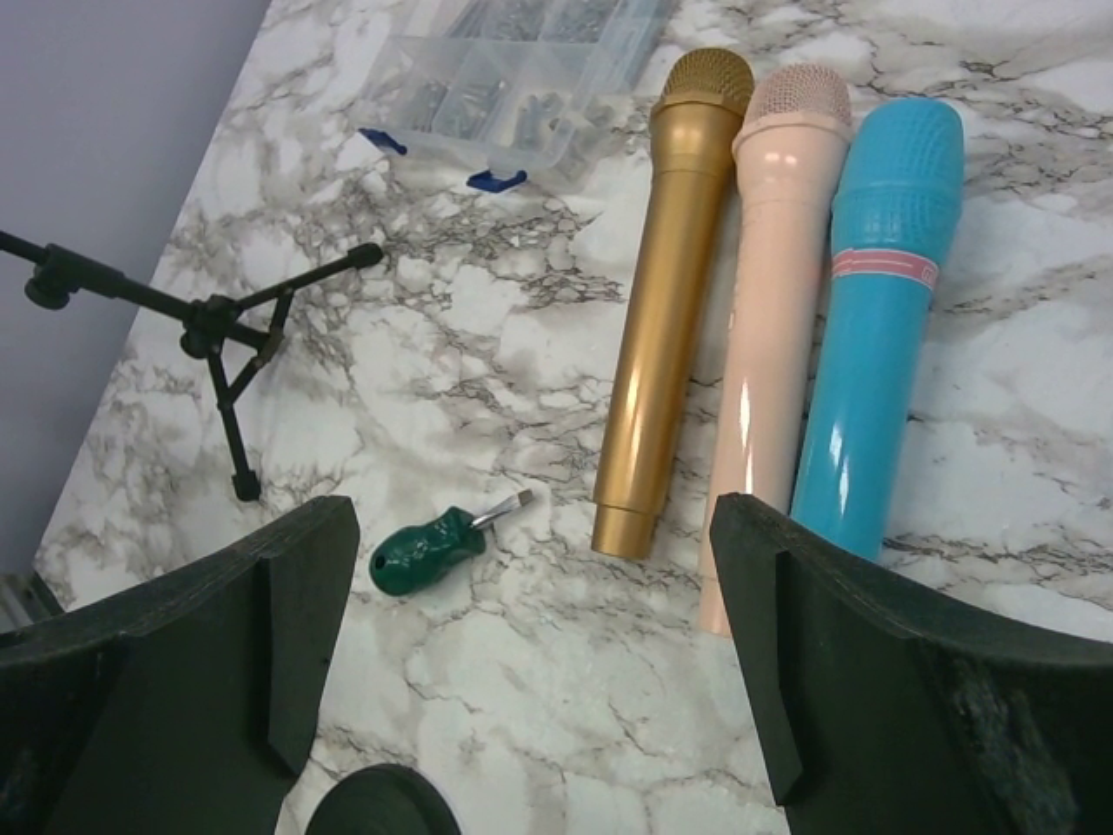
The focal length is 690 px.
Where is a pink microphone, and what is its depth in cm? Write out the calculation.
Position in the image: (793, 138)
Opposite edges: (710, 630), (805, 64)
Size in pixels = sqrt((805 - 710)^2 + (630 - 64)^2) = 574 px
Physical size: about 22.9 cm
Distance = focal length * physical size / size in pixels = 690 * 22.9 / 574 = 27.5 cm
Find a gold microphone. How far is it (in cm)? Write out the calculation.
Position in the image: (698, 113)
Opposite edges: (606, 552), (712, 50)
Size in pixels = sqrt((712 - 606)^2 + (552 - 50)^2) = 513 px
Physical size: about 22.9 cm
Distance = focal length * physical size / size in pixels = 690 * 22.9 / 513 = 30.8 cm
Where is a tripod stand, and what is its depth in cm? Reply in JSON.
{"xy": [63, 270], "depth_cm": 38.3}
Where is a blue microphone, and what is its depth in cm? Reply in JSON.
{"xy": [898, 200], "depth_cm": 24.2}
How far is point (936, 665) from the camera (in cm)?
6.1
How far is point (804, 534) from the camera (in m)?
0.112
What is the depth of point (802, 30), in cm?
33.2
